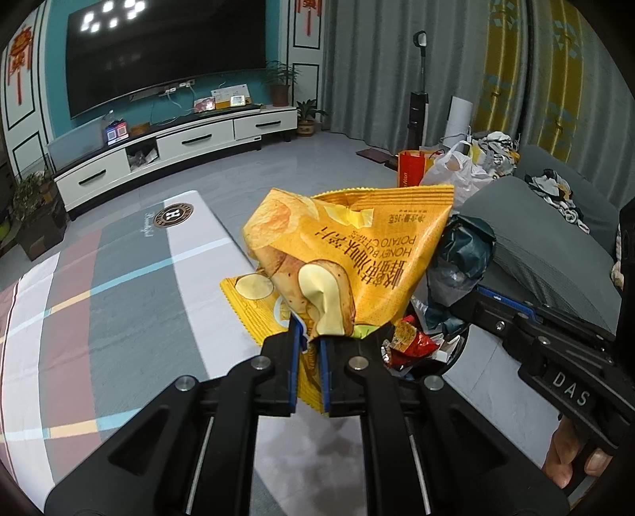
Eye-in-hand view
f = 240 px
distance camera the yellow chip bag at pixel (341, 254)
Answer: 109 mm, roughly.
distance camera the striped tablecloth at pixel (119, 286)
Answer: 271 mm, roughly.
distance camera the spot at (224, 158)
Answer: 1760 mm, roughly.
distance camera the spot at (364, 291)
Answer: 103 mm, roughly.
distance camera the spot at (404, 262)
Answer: 100 mm, roughly.
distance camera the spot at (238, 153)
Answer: 1831 mm, roughly.
